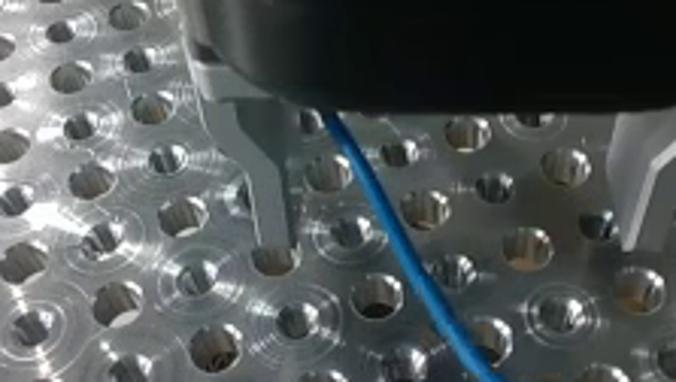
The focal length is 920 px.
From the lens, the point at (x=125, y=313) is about 16.7 centimeters away.
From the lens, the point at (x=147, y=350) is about 15.7 centimeters away.
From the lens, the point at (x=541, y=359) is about 15.0 centimeters away.
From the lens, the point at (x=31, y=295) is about 16.5 centimeters away.
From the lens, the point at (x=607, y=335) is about 15.2 centimeters away.
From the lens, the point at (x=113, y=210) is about 17.4 centimeters away.
